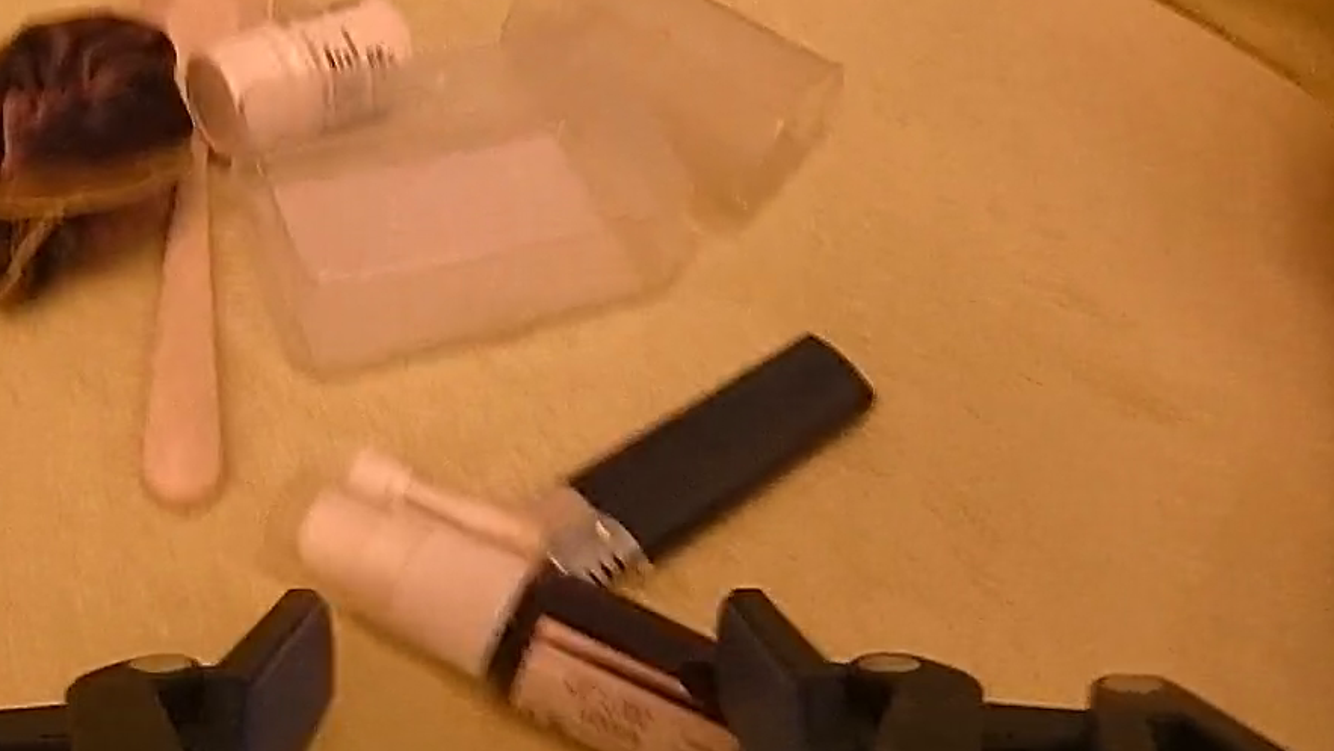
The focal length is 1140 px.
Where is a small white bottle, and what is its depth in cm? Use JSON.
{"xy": [302, 73], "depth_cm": 23.6}
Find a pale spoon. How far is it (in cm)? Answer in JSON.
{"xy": [182, 345], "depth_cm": 21.4}
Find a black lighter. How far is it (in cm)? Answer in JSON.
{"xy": [725, 452], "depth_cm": 21.3}
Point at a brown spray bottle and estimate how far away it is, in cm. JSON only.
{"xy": [561, 649], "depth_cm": 16.9}
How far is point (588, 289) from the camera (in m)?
0.241
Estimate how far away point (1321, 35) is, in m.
0.376
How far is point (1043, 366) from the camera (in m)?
0.250
